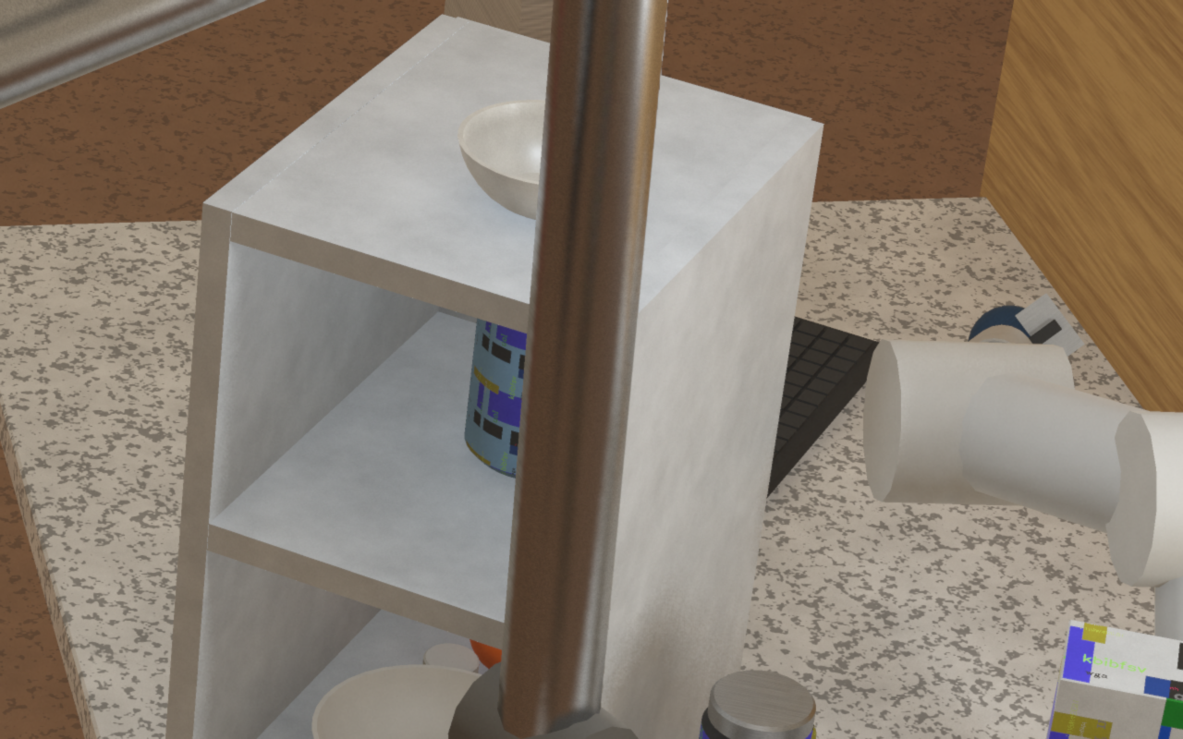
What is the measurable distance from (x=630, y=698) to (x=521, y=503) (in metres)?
0.291

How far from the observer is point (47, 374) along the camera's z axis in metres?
2.831

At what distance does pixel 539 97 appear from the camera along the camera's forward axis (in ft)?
7.707

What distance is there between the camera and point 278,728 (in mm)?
2459

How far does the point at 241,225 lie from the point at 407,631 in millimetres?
457

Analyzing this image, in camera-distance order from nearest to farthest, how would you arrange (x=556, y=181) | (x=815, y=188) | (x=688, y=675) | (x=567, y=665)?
(x=556, y=181) < (x=567, y=665) < (x=688, y=675) < (x=815, y=188)

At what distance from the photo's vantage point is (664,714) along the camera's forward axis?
7.911 ft

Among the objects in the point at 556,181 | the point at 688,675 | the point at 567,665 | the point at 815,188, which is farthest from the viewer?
the point at 815,188

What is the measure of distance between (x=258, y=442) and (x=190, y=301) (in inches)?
25.39

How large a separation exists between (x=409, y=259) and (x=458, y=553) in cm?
20.4

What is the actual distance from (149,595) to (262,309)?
15.63 inches

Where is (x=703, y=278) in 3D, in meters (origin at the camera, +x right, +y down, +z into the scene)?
(0.061, -0.050, 2.225)

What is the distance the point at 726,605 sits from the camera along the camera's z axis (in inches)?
97.23

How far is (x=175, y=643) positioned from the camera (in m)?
2.327

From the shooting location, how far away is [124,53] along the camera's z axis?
1730 millimetres

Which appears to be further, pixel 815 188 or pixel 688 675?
pixel 815 188

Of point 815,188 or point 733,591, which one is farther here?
point 815,188

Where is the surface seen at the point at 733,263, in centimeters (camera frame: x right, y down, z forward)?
(7.9, -5.9, 227.0)

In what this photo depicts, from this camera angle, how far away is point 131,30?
1720 mm

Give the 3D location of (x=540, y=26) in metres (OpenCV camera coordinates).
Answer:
(-0.056, -0.372, 4.407)

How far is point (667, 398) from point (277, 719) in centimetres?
38.6

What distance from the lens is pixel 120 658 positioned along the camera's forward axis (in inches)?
99.88

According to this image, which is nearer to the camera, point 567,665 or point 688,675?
point 567,665
